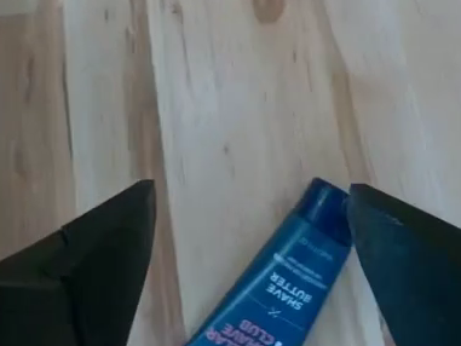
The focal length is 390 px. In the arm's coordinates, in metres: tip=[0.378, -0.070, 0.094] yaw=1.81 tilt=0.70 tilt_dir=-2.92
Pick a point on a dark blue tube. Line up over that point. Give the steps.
Dark blue tube: at (278, 282)
Spot straight below the gripper: (237, 239)
Error right in the picture ≈ 0.016 m
Error up in the picture ≈ -0.019 m
Picture right, in the arm's axes = (cos(yaw), sin(yaw)) = (cos(1.81), sin(1.81)) = (-0.237, 0.972)
Picture up, in the arm's axes = (-sin(yaw), cos(yaw)) = (-0.972, -0.237)
Move = error right × picture right + error up × picture up = 0.016 × (-0.237, 0.972) + (-0.019) × (-0.972, -0.237) = (0.015, 0.020) m
New position = tip + move = (0.378, -0.070) + (0.015, 0.020) = (0.393, -0.050) m
Length of the move = √(0.015² + 0.020²) = 0.025 m
Lined up to begin with (within 0.02 m)? 0.025 ≥ 0.02, so no
